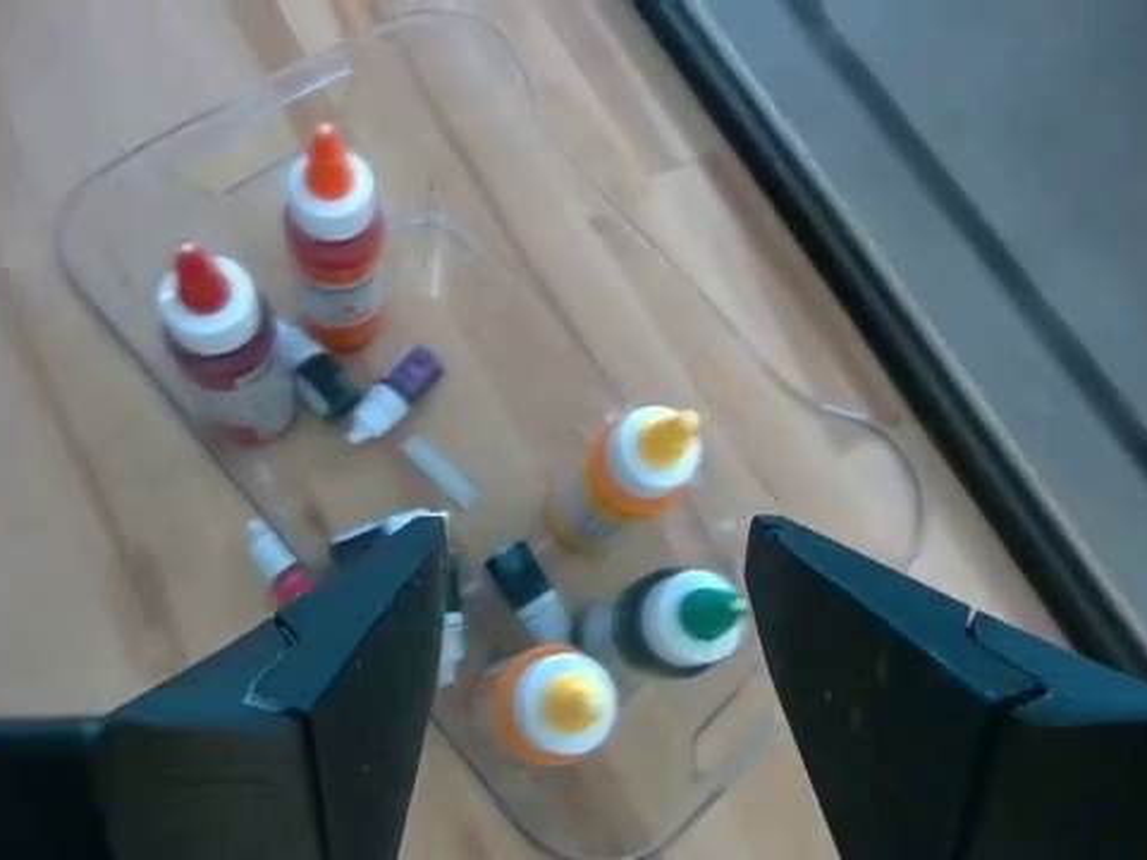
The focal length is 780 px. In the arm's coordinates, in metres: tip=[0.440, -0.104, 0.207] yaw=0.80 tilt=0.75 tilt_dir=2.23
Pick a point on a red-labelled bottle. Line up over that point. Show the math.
Red-labelled bottle: at (335, 223)
Spot straight below the gripper: (518, 657)
Offset right in the picture ≈ -0.065 m
Offset up in the picture ≈ 0.134 m
Picture right, in the arm's axes = (cos(yaw), sin(yaw)) = (cos(0.80), sin(0.80)) = (0.697, 0.717)
Picture up, in the arm's axes = (-sin(yaw), cos(yaw)) = (-0.717, 0.697)
Move = offset right × picture right + offset up × picture up = -0.065 × (0.697, 0.717) + 0.134 × (-0.717, 0.697) = (-0.141, 0.047) m
Goal = tip + move = (0.440, -0.104) + (-0.141, 0.047) = (0.299, -0.057) m
Distance to move = √((-0.141)² + 0.047²) = 0.149 m
Lined up before the move (within 0.02 m)? 0.149 ≥ 0.02, so no
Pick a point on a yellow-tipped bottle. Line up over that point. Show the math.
Yellow-tipped bottle: at (622, 490)
Spot straight below the gripper: (518, 657)
Offset right in the picture ≈ 0.033 m
Offset up in the picture ≈ 0.052 m
Picture right, in the arm's axes = (cos(yaw), sin(yaw)) = (cos(0.80), sin(0.80)) = (0.697, 0.717)
Picture up, in the arm's axes = (-sin(yaw), cos(yaw)) = (-0.717, 0.697)
Move = offset right × picture right + offset up × picture up = 0.033 × (0.697, 0.717) + 0.052 × (-0.717, 0.697) = (-0.014, 0.060) m
Goal = tip + move = (0.440, -0.104) + (-0.014, 0.060) = (0.426, -0.044) m
Distance to move = √((-0.014)² + 0.060²) = 0.062 m
Lined up before the move (within 0.02 m)? 0.062 ≥ 0.02, so no
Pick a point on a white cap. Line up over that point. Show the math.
White cap: at (206, 333)
Spot straight below the gripper: (518, 657)
Offset right in the picture ≈ -0.098 m
Offset up in the picture ≈ 0.091 m
Picture right, in the arm's axes = (cos(yaw), sin(yaw)) = (cos(0.80), sin(0.80)) = (0.697, 0.717)
Picture up, in the arm's axes = (-sin(yaw), cos(yaw)) = (-0.717, 0.697)
Move = offset right × picture right + offset up × picture up = -0.098 × (0.697, 0.717) + 0.091 × (-0.717, 0.697) = (-0.134, -0.007) m
Goal = tip + move = (0.440, -0.104) + (-0.134, -0.007) = (0.306, -0.111) m
Distance to move = √((-0.134)² + (-0.007)²) = 0.134 m
Lined up before the move (within 0.02 m)? 0.134 ≥ 0.02, so no
